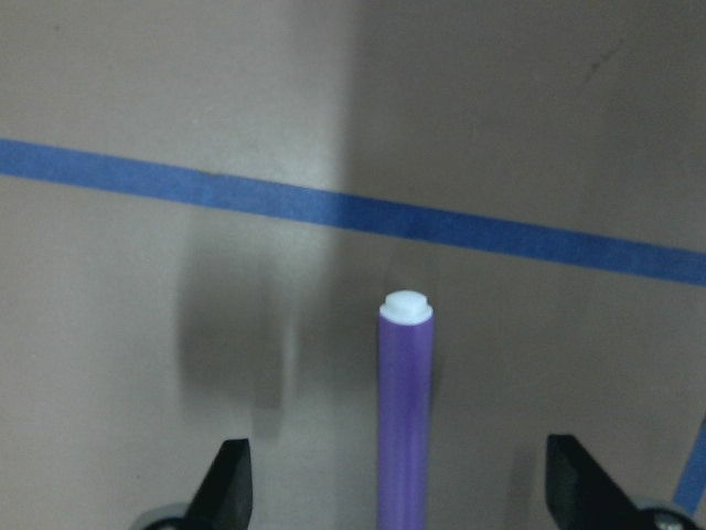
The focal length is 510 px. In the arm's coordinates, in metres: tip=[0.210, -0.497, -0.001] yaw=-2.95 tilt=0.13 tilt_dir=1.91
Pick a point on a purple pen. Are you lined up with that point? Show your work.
Purple pen: pixel (405, 334)
Where the gripper would land: (395, 447)
Offset right in the picture ≈ 0.003 m
Offset up in the picture ≈ 0.039 m
Picture right, in the arm's axes = (cos(yaw), sin(yaw)) = (cos(-2.95), sin(-2.95)) = (-0.982, -0.190)
Picture up, in the arm's axes = (-sin(yaw), cos(yaw)) = (0.190, -0.982)
Move = offset right * picture right + offset up * picture up = 0.003 * (-0.982, -0.190) + 0.039 * (0.190, -0.982) = (0.004, -0.039) m
Goal = tip + move = (0.210, -0.497) + (0.004, -0.039) = (0.214, -0.536) m
Distance to move = sqrt(0.004^2 + (-0.039)^2) = 0.039 m
Lined up (within 0.02 m)? 0.039 >= 0.02, so no
